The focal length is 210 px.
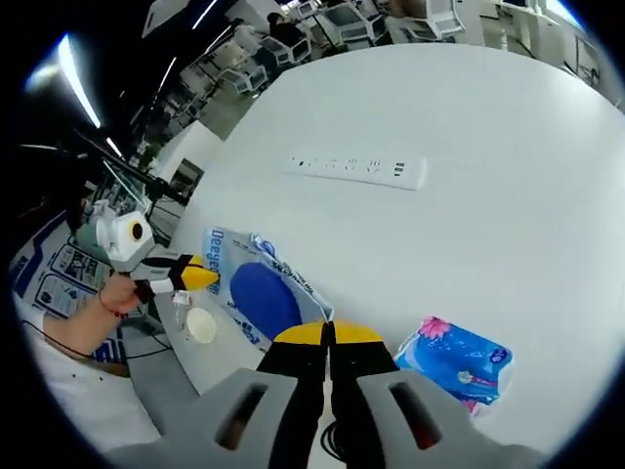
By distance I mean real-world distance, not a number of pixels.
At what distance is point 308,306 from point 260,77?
3286 mm

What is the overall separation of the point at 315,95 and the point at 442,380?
682mm

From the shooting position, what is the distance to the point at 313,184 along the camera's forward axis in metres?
0.367

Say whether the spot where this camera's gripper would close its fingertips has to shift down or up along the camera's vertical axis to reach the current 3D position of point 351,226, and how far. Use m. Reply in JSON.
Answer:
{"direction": "up", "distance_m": 0.057}

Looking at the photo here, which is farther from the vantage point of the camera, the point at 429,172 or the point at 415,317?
the point at 429,172

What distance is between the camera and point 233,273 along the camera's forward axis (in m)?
0.213

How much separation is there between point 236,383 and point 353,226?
263 mm

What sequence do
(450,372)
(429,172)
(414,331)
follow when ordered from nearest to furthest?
1. (450,372)
2. (414,331)
3. (429,172)

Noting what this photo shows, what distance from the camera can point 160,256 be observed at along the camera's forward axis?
218mm

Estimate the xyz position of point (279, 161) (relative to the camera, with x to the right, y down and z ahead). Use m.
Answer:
(-0.101, -0.150, 0.451)

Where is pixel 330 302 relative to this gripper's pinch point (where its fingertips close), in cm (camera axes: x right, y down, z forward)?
(-0.2, 4.6, 13.6)

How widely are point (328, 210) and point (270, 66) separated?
125.80 inches

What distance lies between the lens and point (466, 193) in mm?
227

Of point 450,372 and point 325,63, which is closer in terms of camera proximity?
point 450,372

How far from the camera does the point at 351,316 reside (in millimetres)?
243

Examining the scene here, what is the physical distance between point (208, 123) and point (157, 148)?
150.8 cm

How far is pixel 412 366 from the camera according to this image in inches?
6.30

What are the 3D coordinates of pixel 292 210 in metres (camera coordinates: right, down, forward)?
(-0.056, -0.030, 0.366)

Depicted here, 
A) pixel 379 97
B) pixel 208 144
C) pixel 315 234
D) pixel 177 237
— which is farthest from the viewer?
pixel 208 144

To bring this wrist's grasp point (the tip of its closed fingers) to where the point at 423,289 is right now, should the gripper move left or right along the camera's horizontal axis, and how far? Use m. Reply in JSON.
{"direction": "right", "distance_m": 0.105}

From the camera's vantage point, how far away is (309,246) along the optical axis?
12.47 inches

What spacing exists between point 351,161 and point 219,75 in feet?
10.774

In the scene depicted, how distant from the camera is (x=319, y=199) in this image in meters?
0.345

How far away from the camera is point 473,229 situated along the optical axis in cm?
20.8

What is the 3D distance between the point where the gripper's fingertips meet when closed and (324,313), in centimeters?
1.3

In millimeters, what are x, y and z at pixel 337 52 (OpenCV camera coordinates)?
(219, -2800, 2414)

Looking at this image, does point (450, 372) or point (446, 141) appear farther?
point (446, 141)
